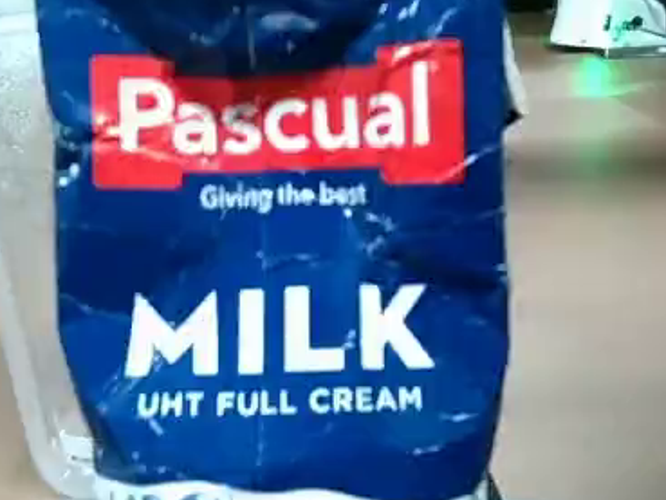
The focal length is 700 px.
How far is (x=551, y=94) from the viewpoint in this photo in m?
0.887

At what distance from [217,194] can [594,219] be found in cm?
47.5

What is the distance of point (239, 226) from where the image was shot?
88 millimetres

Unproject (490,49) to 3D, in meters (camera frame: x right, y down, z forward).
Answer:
(0.019, -0.024, 0.082)

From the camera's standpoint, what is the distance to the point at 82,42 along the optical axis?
0.279ft

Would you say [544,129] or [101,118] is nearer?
[101,118]

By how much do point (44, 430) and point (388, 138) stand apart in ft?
0.743

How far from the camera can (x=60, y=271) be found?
0.090 meters

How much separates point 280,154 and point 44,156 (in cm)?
15.5

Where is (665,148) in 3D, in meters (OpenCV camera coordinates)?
(0.322, -0.098, 0.666)

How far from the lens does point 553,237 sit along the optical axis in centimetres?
48.6

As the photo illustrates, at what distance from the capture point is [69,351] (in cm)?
9.1

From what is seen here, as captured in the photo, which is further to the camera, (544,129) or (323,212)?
(544,129)

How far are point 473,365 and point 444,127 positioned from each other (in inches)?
1.20

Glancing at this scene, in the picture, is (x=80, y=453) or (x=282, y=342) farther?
(x=80, y=453)

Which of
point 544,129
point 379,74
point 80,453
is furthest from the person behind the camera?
point 544,129

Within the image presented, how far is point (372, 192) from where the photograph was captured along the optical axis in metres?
0.086

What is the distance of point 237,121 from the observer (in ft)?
0.285

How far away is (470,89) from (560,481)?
23.3 cm

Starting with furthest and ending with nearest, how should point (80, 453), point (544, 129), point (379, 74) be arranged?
point (544, 129) > point (80, 453) > point (379, 74)

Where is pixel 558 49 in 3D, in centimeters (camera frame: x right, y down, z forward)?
(39.8, -35.4, 121.3)

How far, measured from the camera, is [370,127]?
0.280ft

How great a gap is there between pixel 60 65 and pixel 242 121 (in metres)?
0.023
